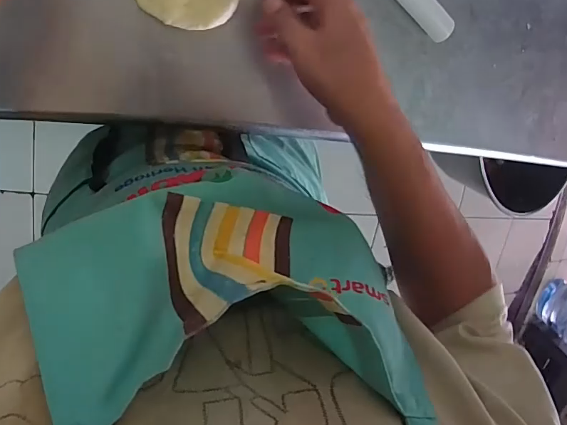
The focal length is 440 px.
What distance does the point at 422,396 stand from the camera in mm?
227

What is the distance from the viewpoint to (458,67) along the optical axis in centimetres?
45.4

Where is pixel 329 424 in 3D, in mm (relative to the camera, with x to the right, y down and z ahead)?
(30, 103, 200)

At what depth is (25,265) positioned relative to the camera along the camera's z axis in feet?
0.67

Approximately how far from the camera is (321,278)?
27.9 cm

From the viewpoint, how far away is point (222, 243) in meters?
0.29

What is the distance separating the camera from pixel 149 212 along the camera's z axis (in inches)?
9.81

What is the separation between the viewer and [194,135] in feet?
1.51

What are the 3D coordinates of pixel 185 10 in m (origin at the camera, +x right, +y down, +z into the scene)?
(-0.075, -0.170, 0.336)

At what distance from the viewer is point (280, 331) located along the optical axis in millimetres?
248

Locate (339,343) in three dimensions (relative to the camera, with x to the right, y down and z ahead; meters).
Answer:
(0.033, 0.068, 0.226)

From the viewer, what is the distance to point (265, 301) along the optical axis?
0.26m
